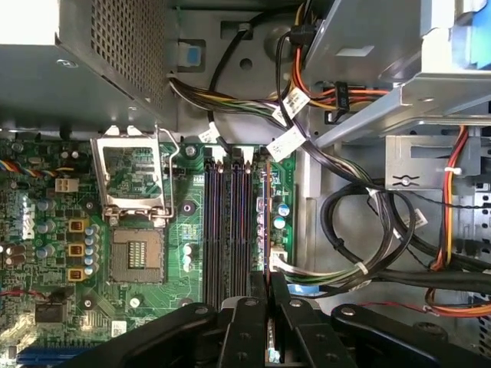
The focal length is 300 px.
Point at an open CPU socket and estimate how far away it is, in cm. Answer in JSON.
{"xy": [139, 257], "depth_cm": 23.1}
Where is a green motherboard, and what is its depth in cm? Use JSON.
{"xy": [46, 231], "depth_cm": 22.8}
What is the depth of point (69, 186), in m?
0.22
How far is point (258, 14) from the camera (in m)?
0.24
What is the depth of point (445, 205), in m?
0.18
